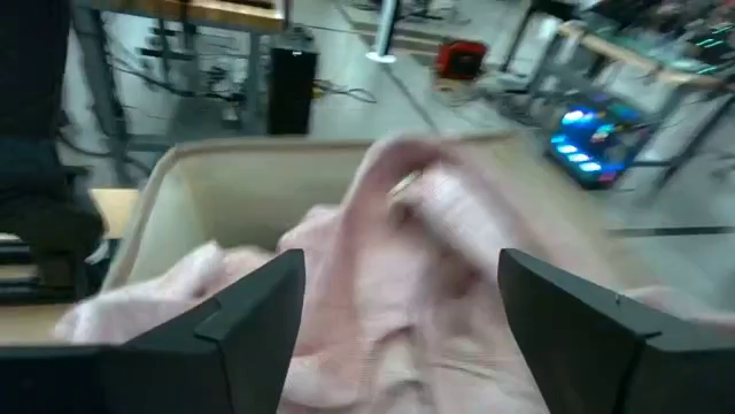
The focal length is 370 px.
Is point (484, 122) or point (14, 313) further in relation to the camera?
point (484, 122)

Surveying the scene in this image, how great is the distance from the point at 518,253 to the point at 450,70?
3564 millimetres

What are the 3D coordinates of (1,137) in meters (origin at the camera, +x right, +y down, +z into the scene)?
(-0.274, -0.052, 0.275)

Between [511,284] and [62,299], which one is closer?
[511,284]

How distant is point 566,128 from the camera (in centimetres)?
271.6

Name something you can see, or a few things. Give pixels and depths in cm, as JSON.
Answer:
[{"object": "beige bin", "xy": [196, 189], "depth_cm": 30.1}]

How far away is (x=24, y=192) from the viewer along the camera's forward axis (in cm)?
29.5

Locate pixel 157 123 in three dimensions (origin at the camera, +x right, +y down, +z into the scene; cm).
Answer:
(-100.4, -39.8, 176.5)

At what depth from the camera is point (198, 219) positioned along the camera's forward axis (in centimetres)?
31.1

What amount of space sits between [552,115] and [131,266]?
10.920 feet

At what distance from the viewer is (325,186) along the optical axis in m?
0.326

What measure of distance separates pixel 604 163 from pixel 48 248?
2928 mm

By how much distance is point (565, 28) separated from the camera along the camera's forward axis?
2.732 metres

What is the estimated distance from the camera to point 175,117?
5.991 ft

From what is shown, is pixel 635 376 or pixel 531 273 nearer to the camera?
pixel 635 376

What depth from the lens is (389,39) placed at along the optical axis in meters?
3.300

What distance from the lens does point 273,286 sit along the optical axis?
79 mm

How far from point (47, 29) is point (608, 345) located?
0.362 meters
